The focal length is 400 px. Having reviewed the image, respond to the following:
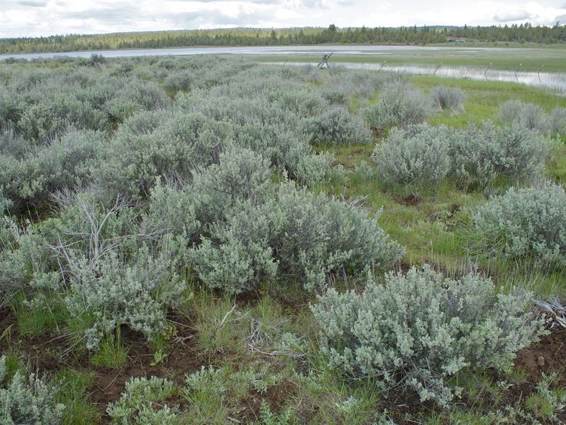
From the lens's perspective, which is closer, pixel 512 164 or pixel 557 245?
pixel 557 245

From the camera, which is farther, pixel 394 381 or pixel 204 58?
pixel 204 58

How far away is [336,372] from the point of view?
2.64 meters

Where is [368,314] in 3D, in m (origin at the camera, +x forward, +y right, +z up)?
(2.56, 0.54, -0.65)

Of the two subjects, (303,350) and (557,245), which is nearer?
(303,350)

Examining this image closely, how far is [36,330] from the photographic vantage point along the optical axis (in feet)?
9.63

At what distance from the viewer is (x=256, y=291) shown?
11.7 ft

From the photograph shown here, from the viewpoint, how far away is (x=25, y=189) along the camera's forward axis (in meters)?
4.91

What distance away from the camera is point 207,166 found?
5.81 metres

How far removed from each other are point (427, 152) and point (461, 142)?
102 centimetres

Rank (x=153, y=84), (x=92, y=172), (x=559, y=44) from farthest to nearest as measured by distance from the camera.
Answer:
(x=559, y=44) > (x=153, y=84) > (x=92, y=172)

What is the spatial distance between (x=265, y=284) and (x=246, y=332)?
0.61 metres

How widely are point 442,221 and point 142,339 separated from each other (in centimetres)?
371

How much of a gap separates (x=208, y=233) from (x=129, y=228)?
2.67ft

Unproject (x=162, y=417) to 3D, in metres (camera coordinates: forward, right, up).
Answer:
(2.31, -0.69, -1.18)

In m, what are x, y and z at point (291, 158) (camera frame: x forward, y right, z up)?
(6.52, 0.14, 0.87)

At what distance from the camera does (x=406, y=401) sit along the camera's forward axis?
252 cm

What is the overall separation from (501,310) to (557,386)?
1.81 ft

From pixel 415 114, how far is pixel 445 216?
17.8 feet

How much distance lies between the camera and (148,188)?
5.50m

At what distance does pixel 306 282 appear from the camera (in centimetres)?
354

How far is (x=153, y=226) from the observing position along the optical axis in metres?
4.00

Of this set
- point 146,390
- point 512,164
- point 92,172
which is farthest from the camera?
point 512,164
